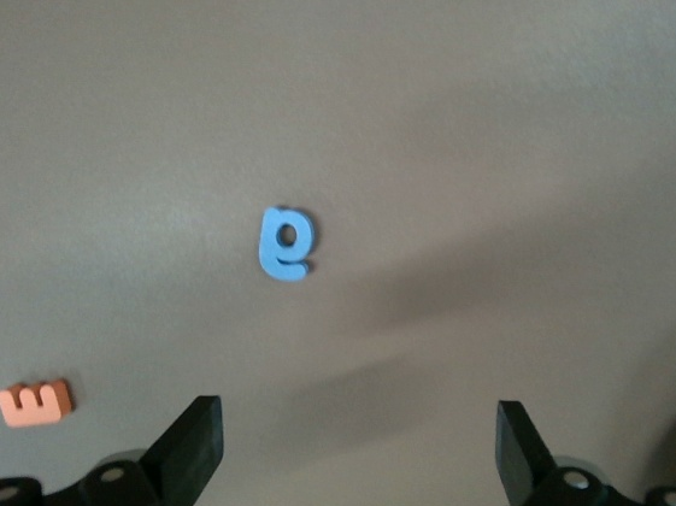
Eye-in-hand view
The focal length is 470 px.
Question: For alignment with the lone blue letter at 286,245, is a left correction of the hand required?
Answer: Yes

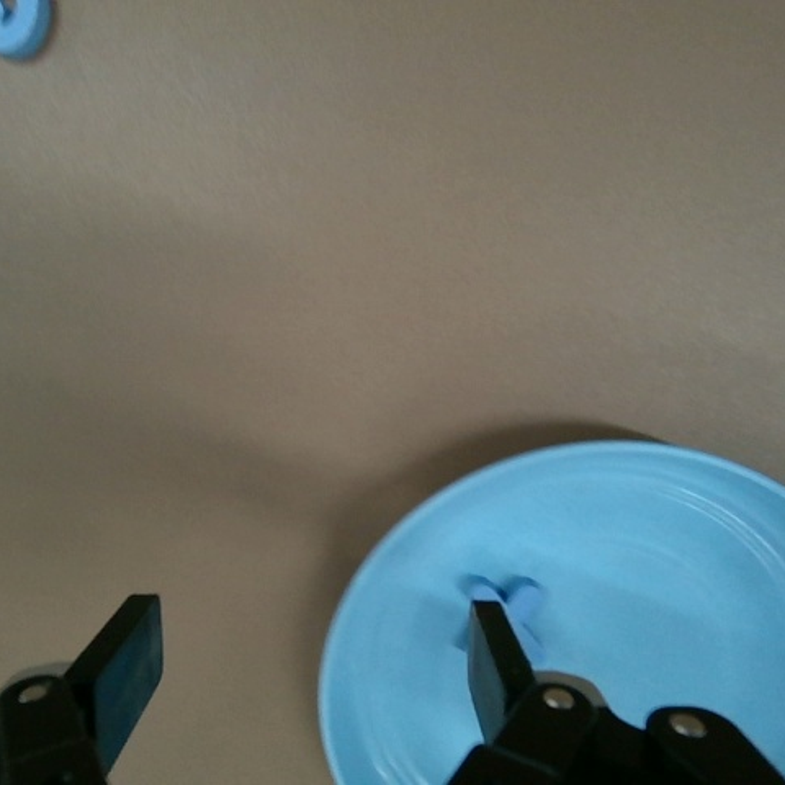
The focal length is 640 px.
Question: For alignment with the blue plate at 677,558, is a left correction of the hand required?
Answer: No

